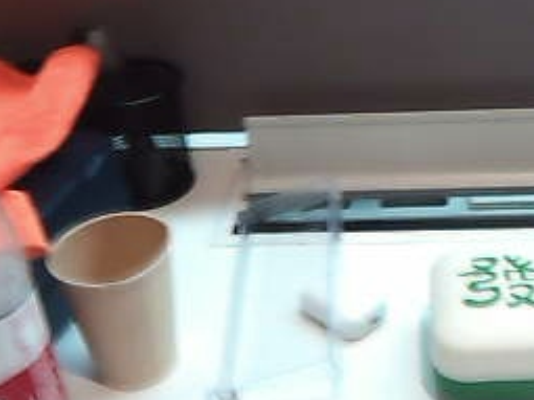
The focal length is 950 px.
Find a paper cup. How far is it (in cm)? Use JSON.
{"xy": [112, 260], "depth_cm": 60.2}
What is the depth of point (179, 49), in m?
0.800
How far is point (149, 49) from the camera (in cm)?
80.1
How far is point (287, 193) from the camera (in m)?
0.784
